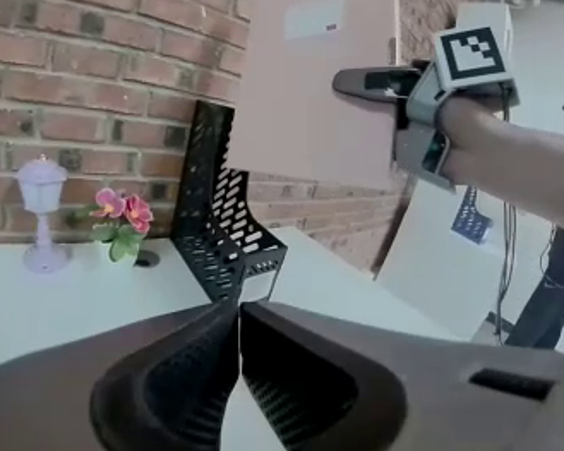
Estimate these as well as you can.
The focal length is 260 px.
distance from pixel (x=424, y=318) to the folder seen at (x=319, y=67)?
A: 118.2cm B: 56.4cm C: 38.9cm D: 81.6cm
Answer: B
Of the folder seen at (x=319, y=67) and pixel (x=424, y=276), which sits deeper in the scene?
A: the folder seen at (x=319, y=67) B: pixel (x=424, y=276)
Answer: B
Does pixel (x=378, y=170) appear deeper in the image than pixel (x=67, y=191)?
A: No B: Yes
Answer: A
